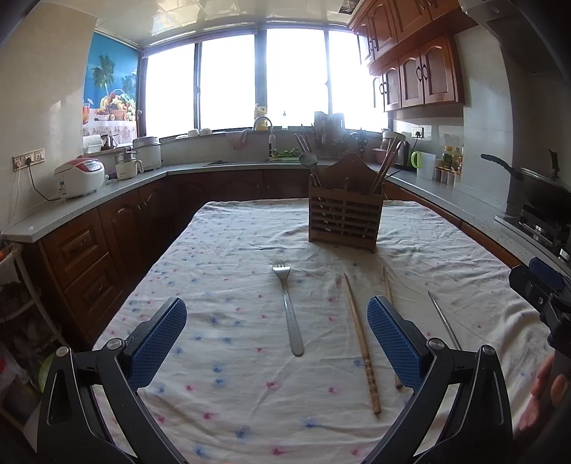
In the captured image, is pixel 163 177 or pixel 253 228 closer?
pixel 253 228

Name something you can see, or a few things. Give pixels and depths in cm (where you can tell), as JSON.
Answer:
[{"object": "white flowered cloth", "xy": [228, 271], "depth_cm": 35.3}, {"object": "wok", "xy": [542, 189]}, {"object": "rice cooker", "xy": [79, 177]}, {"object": "wooden utensil holder", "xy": [344, 223], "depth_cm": 41.0}, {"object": "metal chopstick", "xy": [444, 321], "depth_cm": 21.5}, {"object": "metal fork", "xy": [290, 314], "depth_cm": 26.5}]

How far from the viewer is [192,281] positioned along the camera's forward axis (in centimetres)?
32.8

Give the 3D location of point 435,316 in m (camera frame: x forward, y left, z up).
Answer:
(0.229, -0.223, -0.114)

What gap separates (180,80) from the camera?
1.736 m

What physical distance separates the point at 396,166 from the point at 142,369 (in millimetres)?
1771

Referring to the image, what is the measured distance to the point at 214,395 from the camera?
159 millimetres

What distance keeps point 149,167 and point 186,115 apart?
75.6cm

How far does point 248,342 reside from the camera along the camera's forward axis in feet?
0.728

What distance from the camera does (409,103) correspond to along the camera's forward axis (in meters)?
1.068

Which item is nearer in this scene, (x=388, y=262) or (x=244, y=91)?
(x=388, y=262)

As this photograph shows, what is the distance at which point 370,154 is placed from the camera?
5.536 feet

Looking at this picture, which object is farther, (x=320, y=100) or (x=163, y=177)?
(x=320, y=100)

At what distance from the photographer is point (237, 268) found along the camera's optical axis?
0.363 m

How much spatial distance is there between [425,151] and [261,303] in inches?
69.96

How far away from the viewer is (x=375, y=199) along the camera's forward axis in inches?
14.43

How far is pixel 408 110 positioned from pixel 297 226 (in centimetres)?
146.4

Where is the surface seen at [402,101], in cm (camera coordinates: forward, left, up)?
(114.3, -89.8, 92.5)
